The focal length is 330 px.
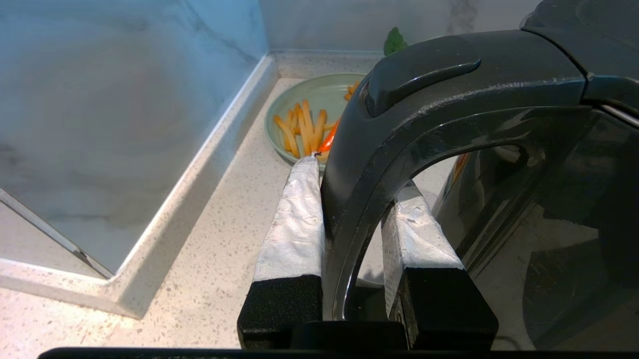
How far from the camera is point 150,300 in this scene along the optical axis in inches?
11.81

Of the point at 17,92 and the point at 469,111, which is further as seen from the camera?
the point at 17,92

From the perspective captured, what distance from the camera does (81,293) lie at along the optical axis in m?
0.272

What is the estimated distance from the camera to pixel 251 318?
70mm

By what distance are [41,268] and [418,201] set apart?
33.5 centimetres

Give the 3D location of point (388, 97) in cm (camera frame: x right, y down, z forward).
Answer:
(1.8, -2.4, 8.7)

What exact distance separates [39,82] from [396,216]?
0.776 feet

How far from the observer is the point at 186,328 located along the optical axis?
28.4 centimetres

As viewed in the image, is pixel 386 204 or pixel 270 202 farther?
pixel 270 202

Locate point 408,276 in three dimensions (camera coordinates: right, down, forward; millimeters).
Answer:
(22, 23, 80)

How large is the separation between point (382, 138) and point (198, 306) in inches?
10.89

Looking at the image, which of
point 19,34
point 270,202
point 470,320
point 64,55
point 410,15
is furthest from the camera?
point 410,15

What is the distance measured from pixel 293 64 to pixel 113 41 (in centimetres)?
32.1

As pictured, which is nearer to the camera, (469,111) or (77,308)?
(469,111)

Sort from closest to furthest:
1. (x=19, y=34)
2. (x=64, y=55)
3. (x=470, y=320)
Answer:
(x=470, y=320)
(x=19, y=34)
(x=64, y=55)

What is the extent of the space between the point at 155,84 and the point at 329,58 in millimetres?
293

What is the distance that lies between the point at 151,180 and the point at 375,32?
37.0 centimetres

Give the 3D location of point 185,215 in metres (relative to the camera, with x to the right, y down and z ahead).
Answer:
(-0.143, 0.031, 0.343)

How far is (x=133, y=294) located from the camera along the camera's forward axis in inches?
11.02

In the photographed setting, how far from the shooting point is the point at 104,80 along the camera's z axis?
0.804ft

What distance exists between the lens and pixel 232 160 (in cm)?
42.6

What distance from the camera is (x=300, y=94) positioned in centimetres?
48.4

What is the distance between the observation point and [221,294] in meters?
0.303
